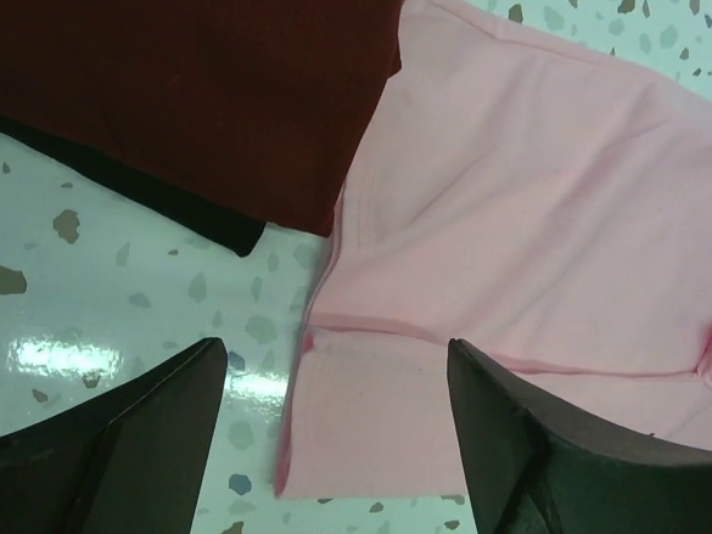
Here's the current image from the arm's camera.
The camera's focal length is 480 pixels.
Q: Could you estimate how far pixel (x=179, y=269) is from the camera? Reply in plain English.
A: In camera coordinates, pixel (x=179, y=269) has a depth of 26.3 centimeters.
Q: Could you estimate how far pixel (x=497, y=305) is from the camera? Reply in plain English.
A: In camera coordinates, pixel (x=497, y=305) has a depth of 33.9 centimeters.
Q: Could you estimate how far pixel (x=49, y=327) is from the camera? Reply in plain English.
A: In camera coordinates, pixel (x=49, y=327) has a depth of 24.4 centimeters.
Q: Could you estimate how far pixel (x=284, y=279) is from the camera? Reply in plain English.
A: In camera coordinates, pixel (x=284, y=279) has a depth of 28.4 centimeters.
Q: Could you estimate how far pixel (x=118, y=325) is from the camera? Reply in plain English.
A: In camera coordinates, pixel (x=118, y=325) has a depth of 25.5 centimeters.
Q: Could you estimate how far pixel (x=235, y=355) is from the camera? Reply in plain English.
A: In camera coordinates, pixel (x=235, y=355) has a depth of 27.9 centimeters.
